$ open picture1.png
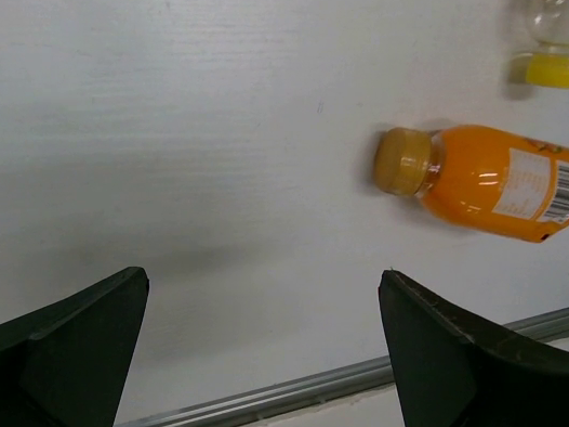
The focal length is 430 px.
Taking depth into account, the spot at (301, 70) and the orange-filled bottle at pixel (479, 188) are 12cm apart.
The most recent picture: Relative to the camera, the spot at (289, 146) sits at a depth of 25cm.
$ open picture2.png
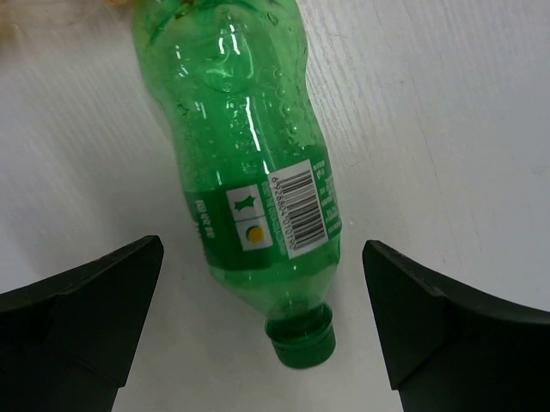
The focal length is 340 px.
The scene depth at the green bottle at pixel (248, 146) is 11cm.
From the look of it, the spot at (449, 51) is 16cm from the camera.
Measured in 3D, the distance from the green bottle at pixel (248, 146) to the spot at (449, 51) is 12cm.
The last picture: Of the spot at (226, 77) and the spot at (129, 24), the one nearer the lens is the spot at (226, 77).
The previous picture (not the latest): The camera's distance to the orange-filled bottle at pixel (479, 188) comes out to 24cm.
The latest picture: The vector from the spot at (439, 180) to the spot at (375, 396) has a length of 14cm.
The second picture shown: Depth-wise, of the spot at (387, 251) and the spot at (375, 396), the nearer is the spot at (387, 251).
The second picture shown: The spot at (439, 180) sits 18cm from the camera.
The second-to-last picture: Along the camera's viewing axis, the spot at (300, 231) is 27cm out.
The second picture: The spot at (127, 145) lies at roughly 16cm from the camera.
